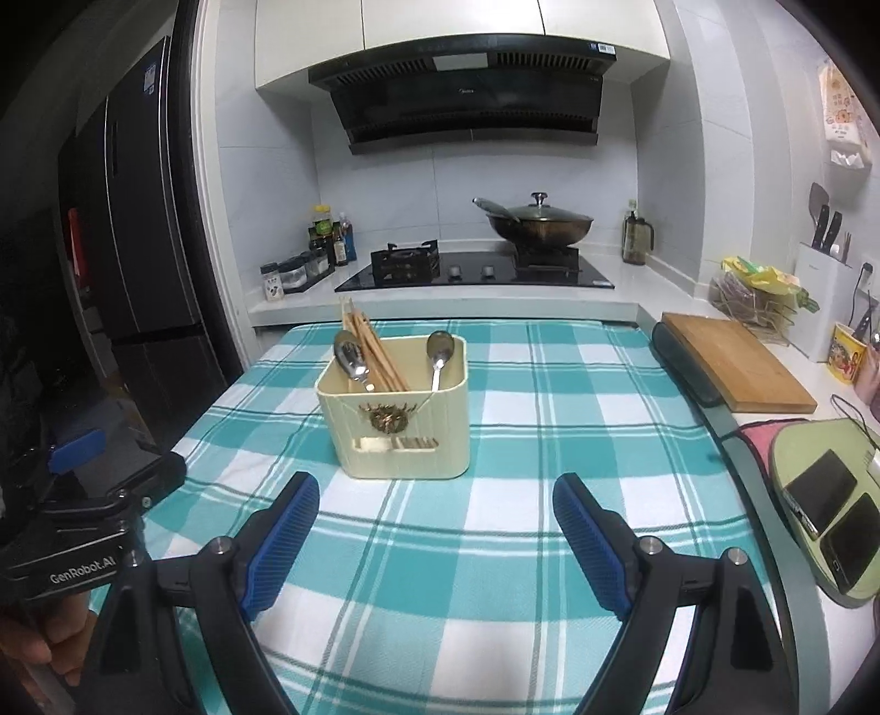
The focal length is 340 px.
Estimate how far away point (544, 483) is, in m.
0.36
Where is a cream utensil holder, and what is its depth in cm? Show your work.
Location: (417, 433)
Edge pixels: (322, 411), (467, 406)
Size in the image = √((467 − 322)² + (411 − 406)²) = 145 px
Real size ≈ 15.1 cm
Depth = focal length × real size ÷ size in the image = 340 × 15.1 ÷ 145 = 35.4 cm
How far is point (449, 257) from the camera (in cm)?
110.2
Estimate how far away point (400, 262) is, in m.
0.96
